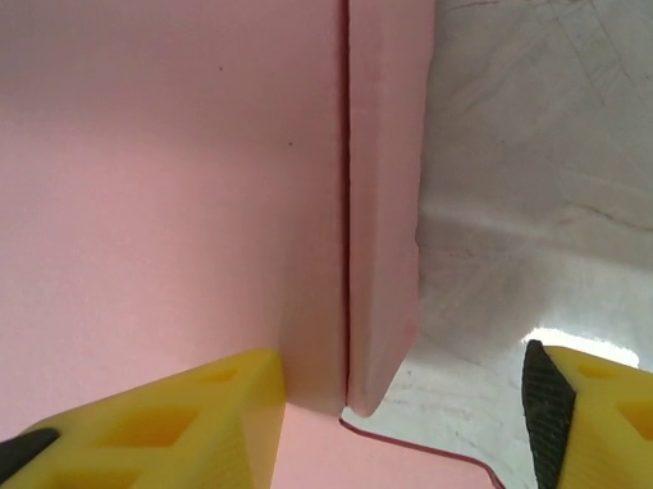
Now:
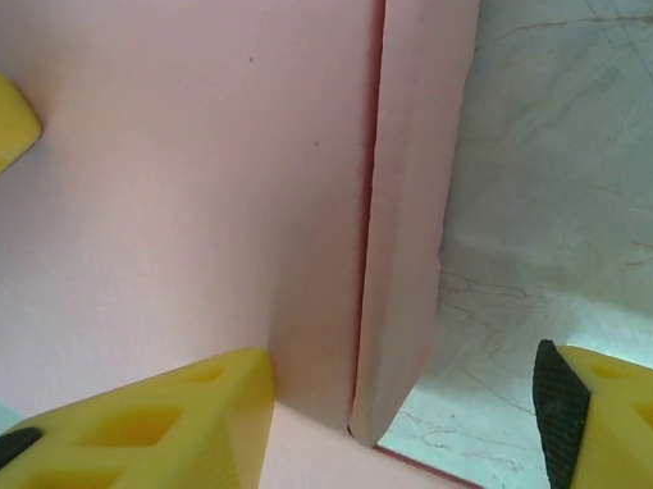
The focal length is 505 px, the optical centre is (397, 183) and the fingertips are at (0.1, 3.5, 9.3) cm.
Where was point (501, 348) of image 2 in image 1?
[450, 307]
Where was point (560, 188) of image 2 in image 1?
[499, 154]
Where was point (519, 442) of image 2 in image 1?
[469, 392]
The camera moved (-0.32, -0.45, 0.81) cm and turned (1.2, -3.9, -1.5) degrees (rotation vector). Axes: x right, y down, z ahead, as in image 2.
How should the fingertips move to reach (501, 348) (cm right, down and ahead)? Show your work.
Match in image 1: (450, 307)
Lens distortion: small
With the camera's turn undone = (450, 307) rotated by (-1.2, 3.9, 1.5) degrees = (482, 321)
Disparity in y = 321 - 348 = -27 px
Pixels from centre = 321 - 183 = 138 px
Depth = (focal length * move down - pixels from centre * move ahead) / disparity = (505 * (-0.45) - 138 * 0.81) / (-27) = (-227.25 - 111.78) / (-27) = -339.03 / (-27) = 12.6 cm
Right of the camera = (x - centre x) * depth / focal length = (501 - 397) * 12.6 / 505 = 2.6 cm
Down from the camera = (y - centre y) * depth / focal length = (348 - 183) * 12.6 / 505 = 4.1 cm
Offset = (right, down, depth) - fingertips = (2.6, 4.1, 12.6) - (0.1, 3.5, 9.3) = (2.5, 0.6, 3.3) cm
If I closed now, would that point be between the fingertips? no
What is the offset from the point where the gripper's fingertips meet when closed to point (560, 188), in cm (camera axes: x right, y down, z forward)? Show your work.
Match in image 1: (499, 154)
Lens distortion: small
With the camera's turn undone = (499, 154) rotated by (-1.2, 3.9, 1.5) degrees = (536, 167)
Disparity in x = 536 - 560 = -24 px
Pixels from centre = 536 - 397 = 139 px
Depth = (focal length * move right - pixels from centre * move ahead) / disparity = (505 * (-0.32) - 139 * 0.81) / (-24) = (-161.6 - 112.59) / (-24) = -274.19 / (-24) = 11.4 cm
Right of the camera = (x - centre x) * depth / focal length = (560 - 397) * 11.4 / 505 = 3.7 cm
Down from the camera = (y - centre y) * depth / focal length = (188 - 183) * 11.4 / 505 = 0.1 cm
Offset = (right, down, depth) - fingertips = (3.7, 0.1, 11.4) - (0.1, 3.5, 9.3) = (3.6, -3.4, 2.1) cm
If I closed now, would that point be between the fingertips? no
